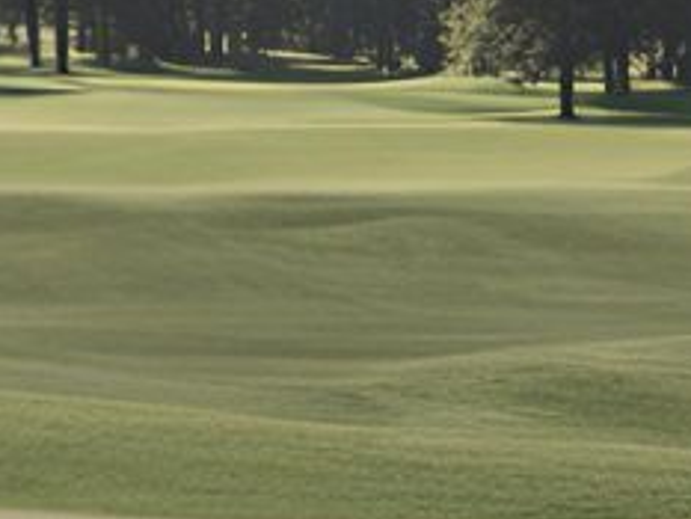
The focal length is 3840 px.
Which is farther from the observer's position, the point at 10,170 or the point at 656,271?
the point at 10,170

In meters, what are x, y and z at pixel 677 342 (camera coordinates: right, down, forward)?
(3.28, 0.82, 37.98)

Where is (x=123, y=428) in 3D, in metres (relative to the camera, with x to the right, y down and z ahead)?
(-1.56, 1.19, 27.43)

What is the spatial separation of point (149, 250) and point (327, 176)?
16300 millimetres

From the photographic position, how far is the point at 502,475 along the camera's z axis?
2528 cm

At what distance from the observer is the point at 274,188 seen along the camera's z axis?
189 feet

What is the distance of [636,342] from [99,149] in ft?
99.2

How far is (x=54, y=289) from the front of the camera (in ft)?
153

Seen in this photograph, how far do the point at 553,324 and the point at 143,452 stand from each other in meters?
18.0

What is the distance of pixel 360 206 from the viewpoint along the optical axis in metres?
52.9

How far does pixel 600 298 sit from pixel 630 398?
13.8 meters

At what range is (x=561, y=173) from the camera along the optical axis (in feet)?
216

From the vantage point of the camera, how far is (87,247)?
49.3 meters

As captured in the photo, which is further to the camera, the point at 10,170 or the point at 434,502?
the point at 10,170

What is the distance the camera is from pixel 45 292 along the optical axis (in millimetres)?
46612

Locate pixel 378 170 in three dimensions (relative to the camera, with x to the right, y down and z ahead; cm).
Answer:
(57, -153, 6642)

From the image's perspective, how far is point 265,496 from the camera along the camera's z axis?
24.6m

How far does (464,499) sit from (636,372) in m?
9.76

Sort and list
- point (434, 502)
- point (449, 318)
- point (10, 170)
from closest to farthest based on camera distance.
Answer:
point (434, 502) → point (449, 318) → point (10, 170)

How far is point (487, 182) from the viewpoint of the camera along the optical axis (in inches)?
2445

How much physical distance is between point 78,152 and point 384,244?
59.9 ft

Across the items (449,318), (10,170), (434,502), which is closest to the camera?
(434,502)
